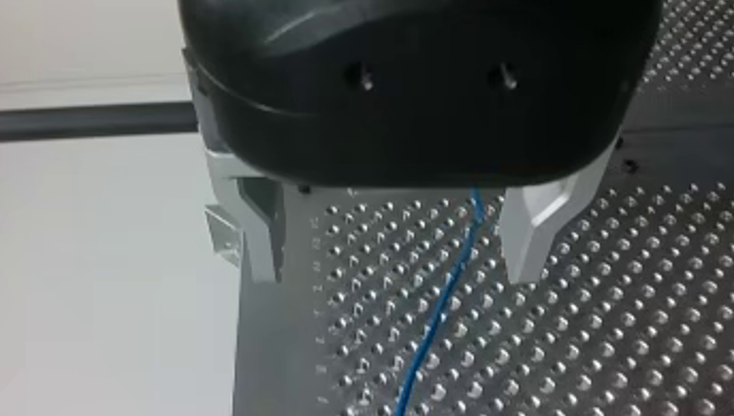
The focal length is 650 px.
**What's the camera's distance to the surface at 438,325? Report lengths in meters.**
0.386m or so.

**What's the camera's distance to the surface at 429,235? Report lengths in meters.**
0.441m or so.

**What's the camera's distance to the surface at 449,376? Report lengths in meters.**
0.364m or so.

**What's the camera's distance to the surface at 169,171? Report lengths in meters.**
1.345m or so.

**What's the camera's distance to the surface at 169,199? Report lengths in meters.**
1.279m or so.

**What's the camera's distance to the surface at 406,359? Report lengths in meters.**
0.368m or so.

